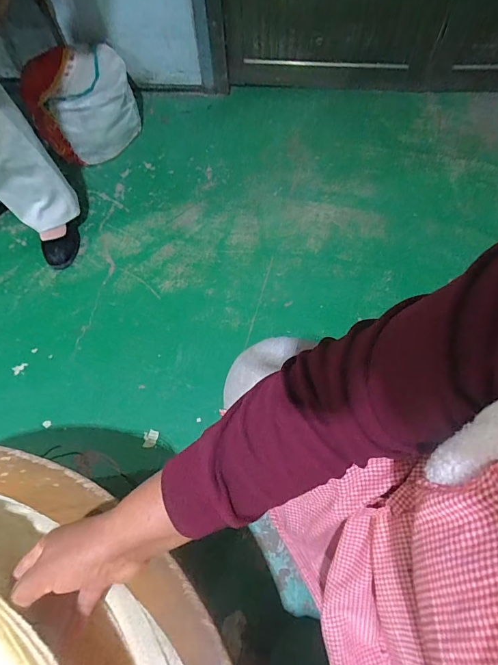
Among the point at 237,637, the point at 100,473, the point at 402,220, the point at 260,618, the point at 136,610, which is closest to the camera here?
the point at 136,610

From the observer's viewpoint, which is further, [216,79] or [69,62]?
[216,79]

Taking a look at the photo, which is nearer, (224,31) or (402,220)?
(402,220)

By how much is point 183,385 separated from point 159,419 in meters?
0.085

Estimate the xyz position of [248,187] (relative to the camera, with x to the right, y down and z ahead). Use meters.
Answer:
(-0.002, -0.425, 1.108)

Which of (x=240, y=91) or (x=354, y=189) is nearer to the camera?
(x=354, y=189)

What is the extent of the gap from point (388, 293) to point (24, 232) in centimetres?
97.2

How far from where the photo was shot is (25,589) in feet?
1.011

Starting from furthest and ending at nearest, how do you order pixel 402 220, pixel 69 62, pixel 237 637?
1. pixel 69 62
2. pixel 402 220
3. pixel 237 637

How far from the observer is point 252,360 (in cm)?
38.8

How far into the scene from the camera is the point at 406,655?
1.055 feet

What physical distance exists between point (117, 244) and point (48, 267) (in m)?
0.179

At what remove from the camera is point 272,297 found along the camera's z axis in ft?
3.031

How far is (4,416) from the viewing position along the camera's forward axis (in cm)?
81.9

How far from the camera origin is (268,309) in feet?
3.002

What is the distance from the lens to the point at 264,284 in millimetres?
943

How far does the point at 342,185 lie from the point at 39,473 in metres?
1.008

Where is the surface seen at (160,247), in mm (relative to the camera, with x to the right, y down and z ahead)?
(-237, -228, 1019)

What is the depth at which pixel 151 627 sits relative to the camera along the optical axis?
1.234 ft

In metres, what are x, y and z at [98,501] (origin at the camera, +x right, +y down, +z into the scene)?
(-0.169, 0.188, 0.433)

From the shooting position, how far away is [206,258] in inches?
39.24

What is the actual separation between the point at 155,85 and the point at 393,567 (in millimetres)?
1532

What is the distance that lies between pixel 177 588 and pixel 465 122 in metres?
1.368
